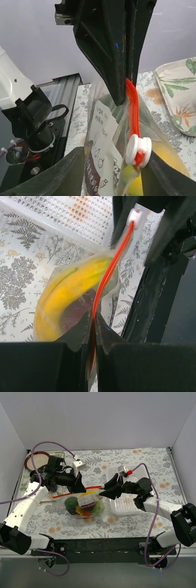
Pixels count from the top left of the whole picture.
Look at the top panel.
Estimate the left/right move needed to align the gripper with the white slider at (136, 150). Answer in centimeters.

1.4 centimeters to the right

